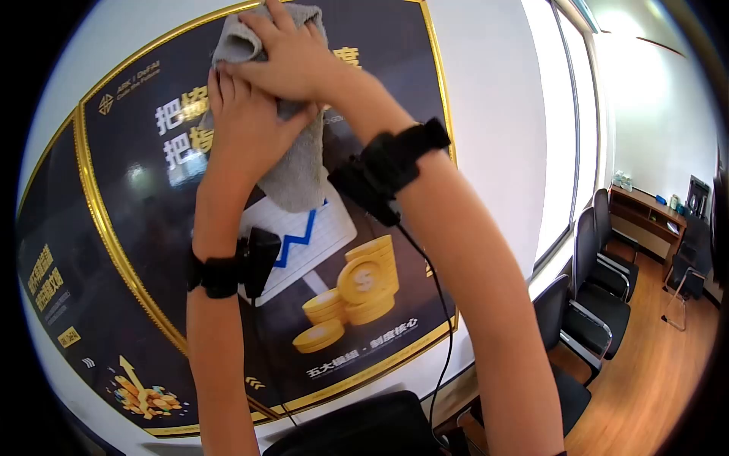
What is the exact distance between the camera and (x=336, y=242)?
29.6cm

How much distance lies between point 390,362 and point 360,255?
293 mm

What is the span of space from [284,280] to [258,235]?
88 mm

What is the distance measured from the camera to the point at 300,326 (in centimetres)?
31.5

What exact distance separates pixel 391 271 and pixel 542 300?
580 mm

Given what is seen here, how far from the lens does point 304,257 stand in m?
0.283

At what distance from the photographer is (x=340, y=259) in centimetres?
31.0

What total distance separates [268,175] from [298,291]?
0.522 ft

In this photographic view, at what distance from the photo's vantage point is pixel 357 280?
1.092 ft

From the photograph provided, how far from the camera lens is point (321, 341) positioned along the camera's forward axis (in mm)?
337

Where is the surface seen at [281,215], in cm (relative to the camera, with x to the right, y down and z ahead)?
(-10.3, -1.8, 25.2)

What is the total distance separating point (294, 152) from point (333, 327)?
0.260 metres

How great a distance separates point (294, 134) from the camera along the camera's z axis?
0.629 feet

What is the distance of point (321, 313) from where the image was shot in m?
0.321

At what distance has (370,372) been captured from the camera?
1.462 ft

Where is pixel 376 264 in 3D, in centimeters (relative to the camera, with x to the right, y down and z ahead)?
(0.7, 4.7, 33.7)

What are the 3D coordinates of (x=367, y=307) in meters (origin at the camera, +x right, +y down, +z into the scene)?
(-0.008, 0.121, 0.358)
